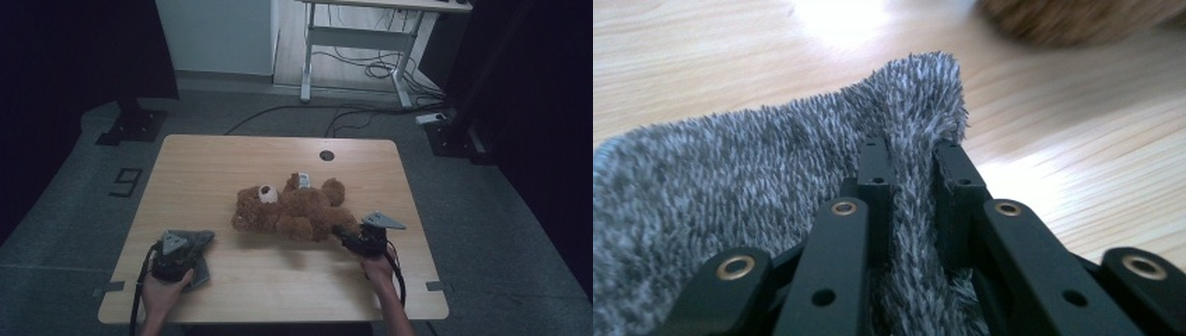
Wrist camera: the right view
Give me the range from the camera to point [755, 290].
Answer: 53 millimeters
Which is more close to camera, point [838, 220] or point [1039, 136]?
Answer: point [838, 220]
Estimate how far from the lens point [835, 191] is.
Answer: 113 millimeters
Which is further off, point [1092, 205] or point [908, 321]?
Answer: point [1092, 205]
